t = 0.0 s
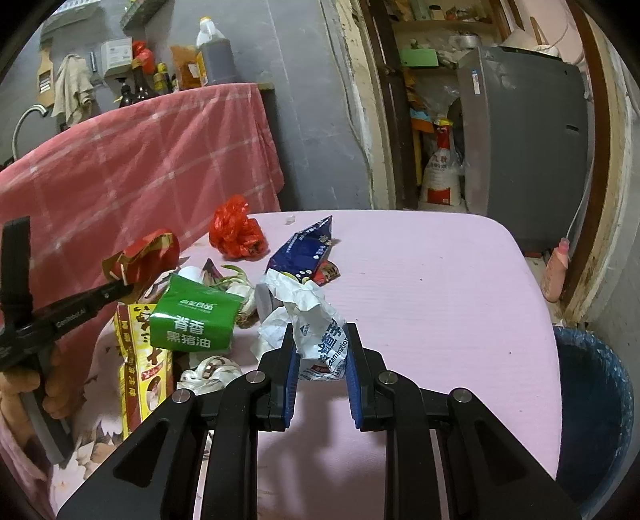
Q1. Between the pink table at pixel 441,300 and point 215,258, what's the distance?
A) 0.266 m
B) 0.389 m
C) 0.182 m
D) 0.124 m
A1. A

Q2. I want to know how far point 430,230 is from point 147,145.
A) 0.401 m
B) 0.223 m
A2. A

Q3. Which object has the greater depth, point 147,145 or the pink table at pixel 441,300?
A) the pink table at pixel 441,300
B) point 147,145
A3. B

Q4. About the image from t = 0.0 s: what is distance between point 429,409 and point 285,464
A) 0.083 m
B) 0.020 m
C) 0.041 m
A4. A

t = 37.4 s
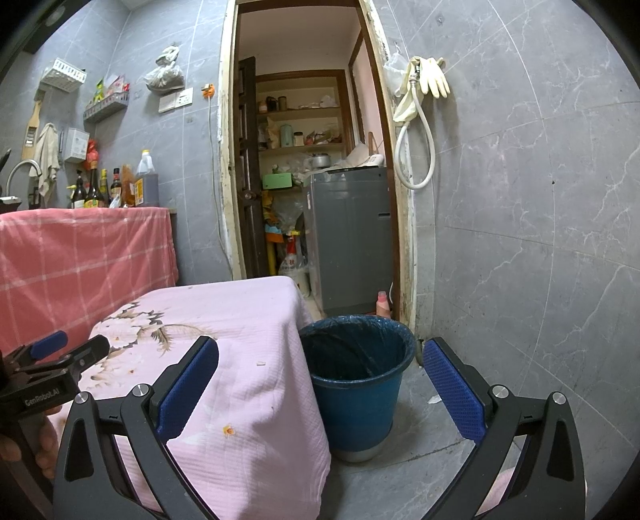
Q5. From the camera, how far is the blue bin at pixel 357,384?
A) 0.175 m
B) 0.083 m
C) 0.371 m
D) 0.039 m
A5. C

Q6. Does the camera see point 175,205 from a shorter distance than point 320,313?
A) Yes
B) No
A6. A

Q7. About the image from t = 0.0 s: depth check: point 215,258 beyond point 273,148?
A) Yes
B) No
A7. B

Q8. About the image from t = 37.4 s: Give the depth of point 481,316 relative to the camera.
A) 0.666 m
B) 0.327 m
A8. A

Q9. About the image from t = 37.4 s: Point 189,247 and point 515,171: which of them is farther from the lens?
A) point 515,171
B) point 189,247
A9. B

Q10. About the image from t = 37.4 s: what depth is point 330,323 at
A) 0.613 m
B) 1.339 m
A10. A

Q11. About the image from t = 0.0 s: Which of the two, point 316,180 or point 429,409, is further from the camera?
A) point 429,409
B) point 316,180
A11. B

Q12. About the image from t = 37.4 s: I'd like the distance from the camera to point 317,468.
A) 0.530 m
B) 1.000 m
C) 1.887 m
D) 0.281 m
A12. D

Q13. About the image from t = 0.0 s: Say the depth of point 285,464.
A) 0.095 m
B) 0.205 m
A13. A

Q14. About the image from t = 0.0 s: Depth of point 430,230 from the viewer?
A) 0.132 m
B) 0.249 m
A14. B

